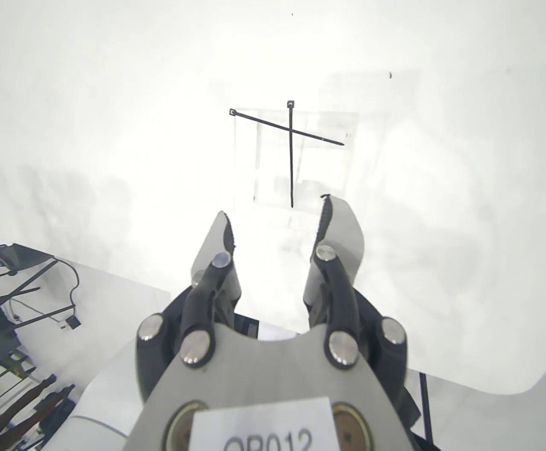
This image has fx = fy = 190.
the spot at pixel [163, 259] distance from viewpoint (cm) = 29.1
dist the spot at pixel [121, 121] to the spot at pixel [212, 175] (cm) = 13.4
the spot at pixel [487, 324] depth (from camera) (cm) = 18.6
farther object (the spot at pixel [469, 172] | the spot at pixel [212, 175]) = spot at pixel [212, 175]
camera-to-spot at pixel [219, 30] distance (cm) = 17.4
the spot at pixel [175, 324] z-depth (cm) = 7.3
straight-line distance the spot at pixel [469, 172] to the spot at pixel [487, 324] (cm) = 15.3
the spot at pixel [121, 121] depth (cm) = 23.5
